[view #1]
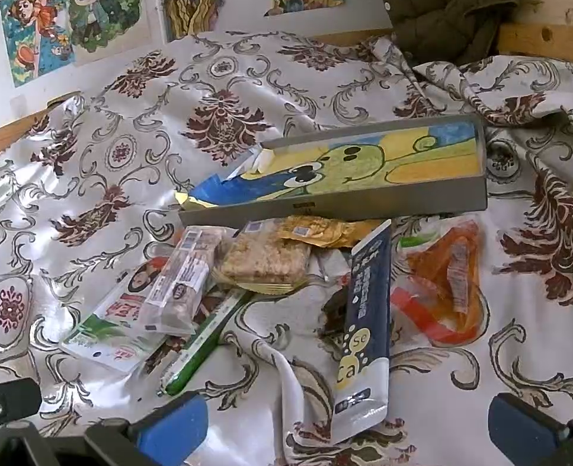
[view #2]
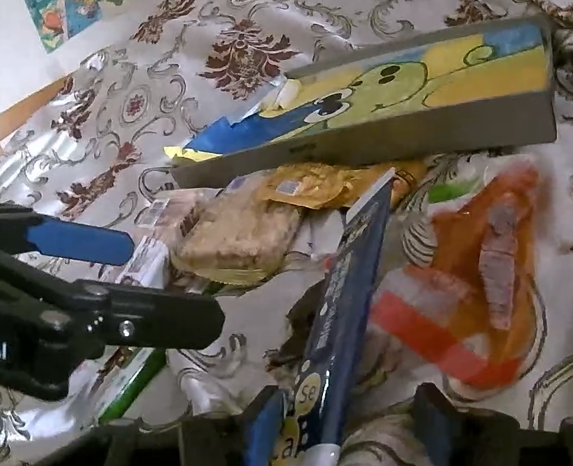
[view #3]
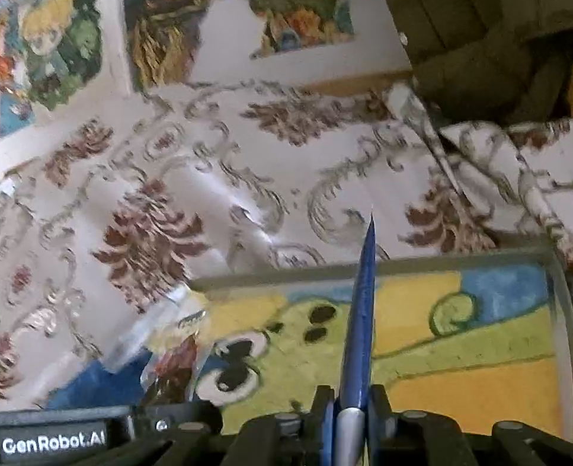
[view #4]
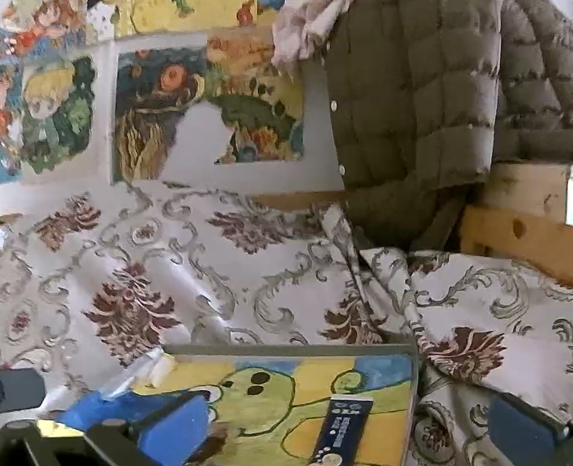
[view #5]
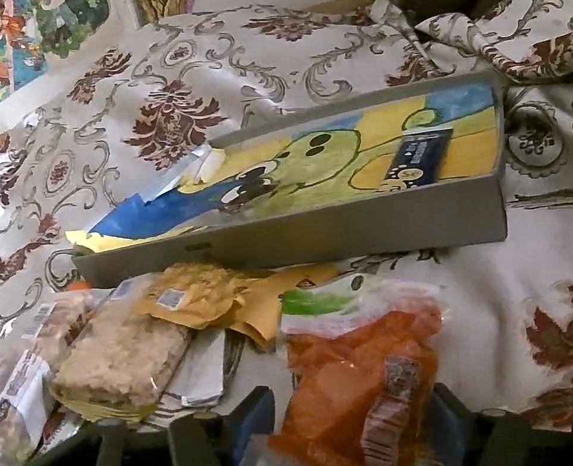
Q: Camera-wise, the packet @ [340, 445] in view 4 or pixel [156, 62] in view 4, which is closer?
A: the packet @ [340, 445] in view 4
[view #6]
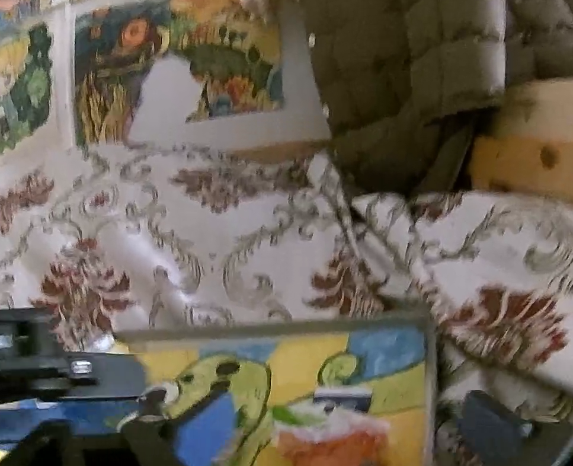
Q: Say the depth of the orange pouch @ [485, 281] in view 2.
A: approximately 17 cm
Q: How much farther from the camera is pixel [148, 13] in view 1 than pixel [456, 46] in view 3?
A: 58 cm
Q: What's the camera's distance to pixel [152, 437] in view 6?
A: approximately 8 cm
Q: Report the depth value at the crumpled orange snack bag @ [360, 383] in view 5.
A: approximately 13 cm
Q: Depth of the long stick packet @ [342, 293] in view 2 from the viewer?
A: approximately 18 cm
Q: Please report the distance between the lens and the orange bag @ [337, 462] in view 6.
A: approximately 21 cm
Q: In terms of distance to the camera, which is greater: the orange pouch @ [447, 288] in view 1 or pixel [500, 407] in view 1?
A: the orange pouch @ [447, 288] in view 1
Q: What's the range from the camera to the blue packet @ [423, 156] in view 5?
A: approximately 31 cm
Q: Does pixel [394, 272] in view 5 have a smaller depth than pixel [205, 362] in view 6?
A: yes
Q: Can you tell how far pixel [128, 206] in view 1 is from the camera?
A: approximately 59 cm
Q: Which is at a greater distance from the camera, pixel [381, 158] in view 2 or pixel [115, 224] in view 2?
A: pixel [115, 224] in view 2
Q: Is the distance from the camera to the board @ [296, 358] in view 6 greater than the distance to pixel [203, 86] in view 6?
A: no
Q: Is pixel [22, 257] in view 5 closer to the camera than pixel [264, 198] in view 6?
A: yes
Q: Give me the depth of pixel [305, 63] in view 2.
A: approximately 59 cm
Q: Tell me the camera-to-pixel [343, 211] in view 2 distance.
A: approximately 28 cm
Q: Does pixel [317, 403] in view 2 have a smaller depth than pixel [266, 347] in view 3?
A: yes
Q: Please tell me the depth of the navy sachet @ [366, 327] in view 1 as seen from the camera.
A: approximately 26 cm
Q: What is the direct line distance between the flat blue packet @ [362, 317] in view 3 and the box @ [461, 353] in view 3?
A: approximately 15 cm
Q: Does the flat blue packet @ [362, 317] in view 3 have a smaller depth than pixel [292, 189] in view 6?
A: yes
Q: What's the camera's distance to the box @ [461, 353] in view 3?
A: approximately 26 cm
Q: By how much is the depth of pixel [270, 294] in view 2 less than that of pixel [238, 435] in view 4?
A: 16 cm
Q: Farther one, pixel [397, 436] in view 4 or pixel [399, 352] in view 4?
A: pixel [399, 352] in view 4
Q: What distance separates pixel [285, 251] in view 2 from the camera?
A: approximately 26 cm
